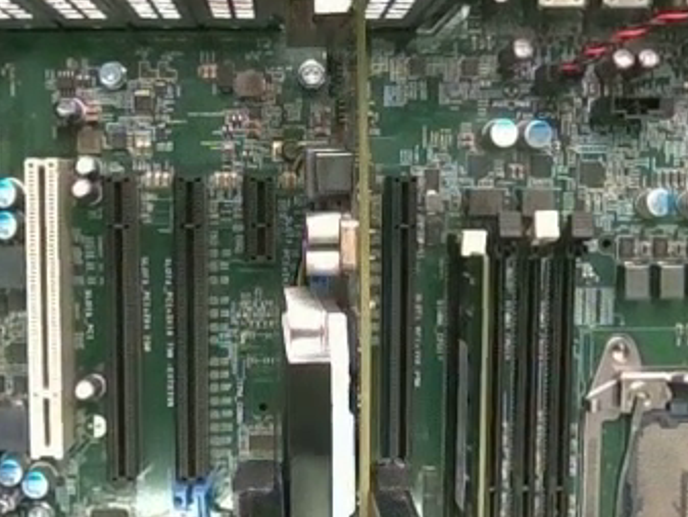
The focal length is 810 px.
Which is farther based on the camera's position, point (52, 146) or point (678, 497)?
point (678, 497)

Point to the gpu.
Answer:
(335, 348)

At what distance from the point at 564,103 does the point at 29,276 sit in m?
0.163

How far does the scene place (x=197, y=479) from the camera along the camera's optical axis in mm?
235

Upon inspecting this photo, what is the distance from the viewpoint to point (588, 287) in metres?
0.248

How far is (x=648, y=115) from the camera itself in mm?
245

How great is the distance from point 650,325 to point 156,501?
0.159 meters

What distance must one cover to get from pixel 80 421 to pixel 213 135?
0.094 metres

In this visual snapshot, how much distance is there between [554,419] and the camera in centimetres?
24.8

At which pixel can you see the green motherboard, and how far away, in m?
(219,105), 0.234 m

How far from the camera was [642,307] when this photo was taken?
9.83 inches

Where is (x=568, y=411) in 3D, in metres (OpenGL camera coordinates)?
(0.067, -0.046, -0.248)

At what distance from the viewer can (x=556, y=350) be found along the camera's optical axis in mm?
246

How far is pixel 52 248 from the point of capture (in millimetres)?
220

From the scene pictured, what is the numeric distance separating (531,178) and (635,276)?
42mm

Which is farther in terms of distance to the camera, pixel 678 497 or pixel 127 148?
pixel 678 497

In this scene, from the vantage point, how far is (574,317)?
0.815 feet

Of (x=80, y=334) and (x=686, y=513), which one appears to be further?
(x=686, y=513)

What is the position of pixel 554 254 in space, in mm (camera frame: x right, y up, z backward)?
(61, 1, -240)
